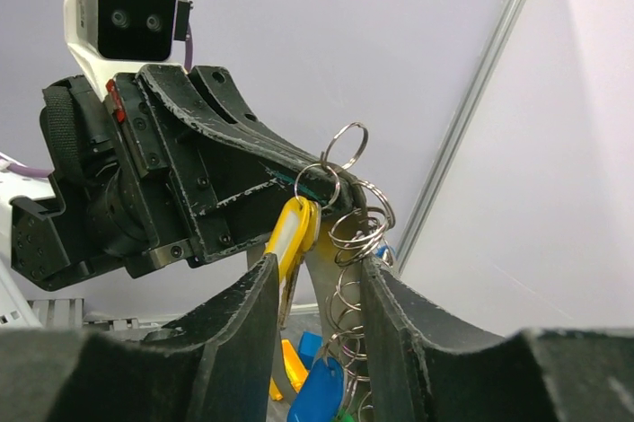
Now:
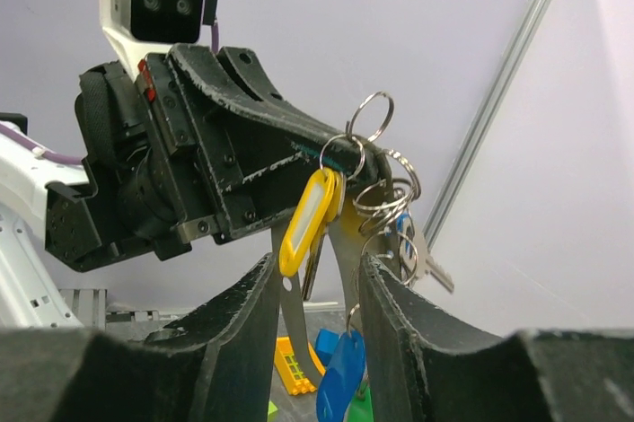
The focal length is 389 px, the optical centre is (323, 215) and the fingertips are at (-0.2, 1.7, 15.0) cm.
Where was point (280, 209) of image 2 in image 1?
[255, 235]
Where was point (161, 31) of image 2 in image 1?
[130, 48]
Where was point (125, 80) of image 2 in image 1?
[92, 95]
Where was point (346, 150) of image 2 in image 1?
[321, 178]
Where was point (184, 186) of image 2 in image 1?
[156, 208]
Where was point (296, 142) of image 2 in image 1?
[271, 168]
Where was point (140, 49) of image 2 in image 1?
[108, 68]
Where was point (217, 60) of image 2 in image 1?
[189, 80]
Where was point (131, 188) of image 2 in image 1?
[100, 205]
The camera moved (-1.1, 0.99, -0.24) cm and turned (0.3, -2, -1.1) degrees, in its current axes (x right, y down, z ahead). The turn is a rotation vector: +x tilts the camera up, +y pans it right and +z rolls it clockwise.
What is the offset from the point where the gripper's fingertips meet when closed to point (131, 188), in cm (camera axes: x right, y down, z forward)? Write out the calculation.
In image 1: (100, 205)
Lens distortion: small
Without the rotation = (100, 205) rotated by (-0.3, 2, 1.1) degrees = (118, 203)
Disparity in y = 203 - 188 = 15 px
Pixels from centre = 203 - 215 = -12 px
Depth = (focal length * move down - pixels from centre * move ahead) / disparity = (389 * 0.99 - (-12) * (-0.24)) / 15 = (385.11 - 2.88) / 15 = 382.23 / 15 = 25.5 cm
Right of the camera = (x - centre x) * depth / focal length = (131 - 323) * 25.5 / 389 = -12.6 cm
Down from the camera = (y - centre y) * depth / focal length = (188 - 215) * 25.5 / 389 = -1.8 cm
Offset = (right, down, depth) - fingertips = (-12.6, -1.8, 25.5) - (-0.2, 1.7, 15.0) = (-12.4, -3.5, 10.5) cm
Is that point where the fingertips would close? no
